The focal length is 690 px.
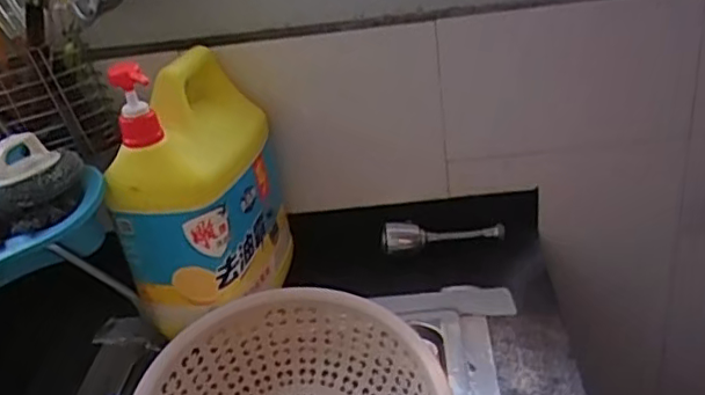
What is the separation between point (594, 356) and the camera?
0.983 m

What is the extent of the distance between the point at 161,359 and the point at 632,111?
1.985 feet

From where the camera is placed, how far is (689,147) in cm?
82.2

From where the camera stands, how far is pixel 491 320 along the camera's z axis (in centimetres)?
75.0

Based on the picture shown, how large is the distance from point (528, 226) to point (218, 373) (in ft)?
1.376

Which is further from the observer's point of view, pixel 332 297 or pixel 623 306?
pixel 623 306

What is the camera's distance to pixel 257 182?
0.751 m

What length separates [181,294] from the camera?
0.718 m

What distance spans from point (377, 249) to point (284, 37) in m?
0.283

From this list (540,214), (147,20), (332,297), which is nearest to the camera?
(332,297)

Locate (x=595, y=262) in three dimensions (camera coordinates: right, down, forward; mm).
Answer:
(340, 91, 945)

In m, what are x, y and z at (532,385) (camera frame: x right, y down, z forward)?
(0.179, 0.186, 0.671)

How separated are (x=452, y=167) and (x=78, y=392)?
1.837ft

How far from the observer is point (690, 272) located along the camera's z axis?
914mm

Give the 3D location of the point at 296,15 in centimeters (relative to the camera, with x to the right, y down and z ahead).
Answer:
(-6.1, -20.0, 76.0)

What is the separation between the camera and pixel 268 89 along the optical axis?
2.858 feet

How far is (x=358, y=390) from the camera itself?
0.751 meters

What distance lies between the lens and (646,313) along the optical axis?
0.950m

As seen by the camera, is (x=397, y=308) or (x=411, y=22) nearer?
(x=411, y=22)

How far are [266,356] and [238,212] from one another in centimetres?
17.1

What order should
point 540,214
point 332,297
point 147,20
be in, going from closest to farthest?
point 332,297, point 147,20, point 540,214

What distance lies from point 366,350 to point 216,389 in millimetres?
167
